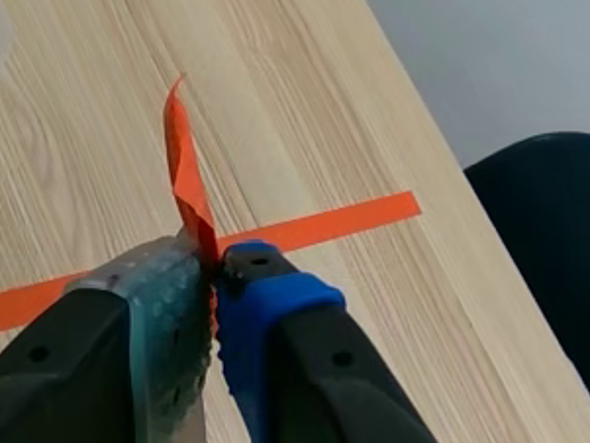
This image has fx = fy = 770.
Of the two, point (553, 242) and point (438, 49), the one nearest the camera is point (553, 242).
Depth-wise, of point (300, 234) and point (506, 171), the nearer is point (300, 234).
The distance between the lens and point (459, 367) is 50.5 centimetres.
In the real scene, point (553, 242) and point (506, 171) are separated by 6.7 centimetres, point to point.
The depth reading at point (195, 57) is 52.1 centimetres.
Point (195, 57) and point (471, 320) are 26.0 centimetres apart.
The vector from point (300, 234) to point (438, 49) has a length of 71.2 centimetres.
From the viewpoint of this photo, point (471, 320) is 52.9 centimetres away.
